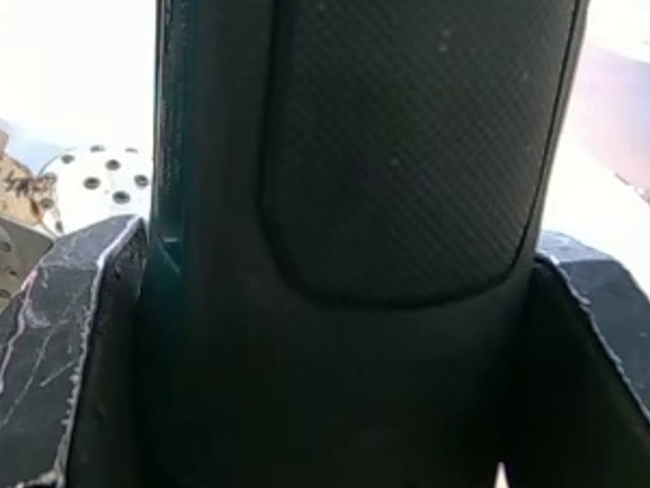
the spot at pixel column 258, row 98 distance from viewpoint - 6.1 cm.
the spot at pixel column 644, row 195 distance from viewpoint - 52.3 cm.
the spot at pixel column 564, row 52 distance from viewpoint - 6.5 cm.
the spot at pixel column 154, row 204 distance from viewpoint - 7.4 cm.
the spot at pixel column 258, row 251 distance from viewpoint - 6.7 cm.
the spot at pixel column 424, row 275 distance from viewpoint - 6.9 cm.
